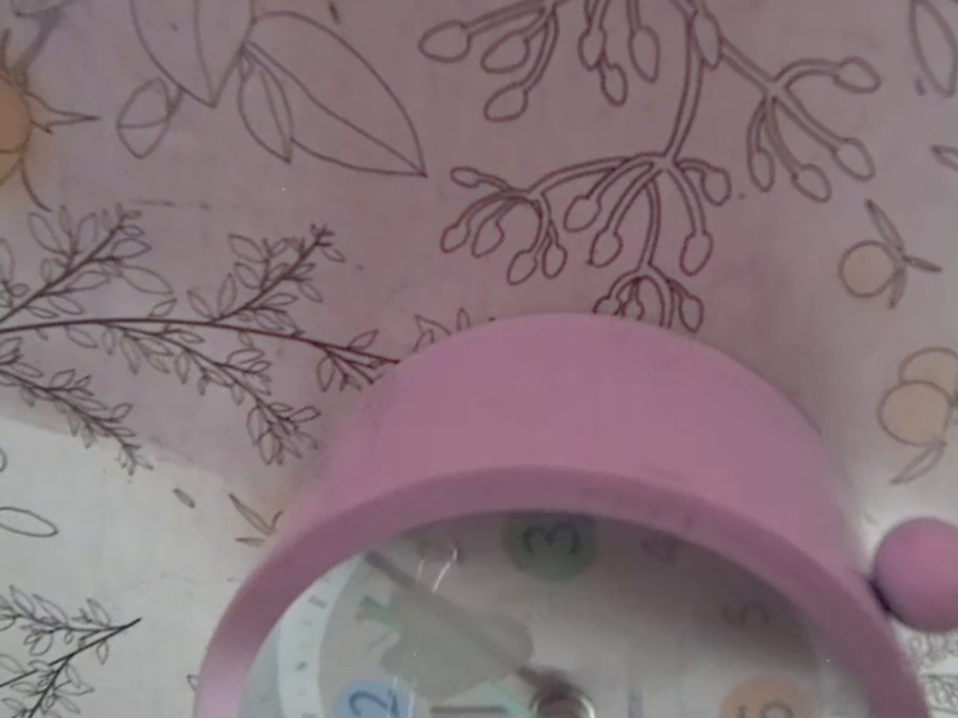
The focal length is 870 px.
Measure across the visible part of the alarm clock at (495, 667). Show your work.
Actual size ≈ 7.5 cm
Opposite edges: (212, 638), (929, 713)
Size in the image = √((929 − 212)² + (713 − 638)²) = 721 px
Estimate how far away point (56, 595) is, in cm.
14.0
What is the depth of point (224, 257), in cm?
11.7
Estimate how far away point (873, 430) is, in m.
0.117
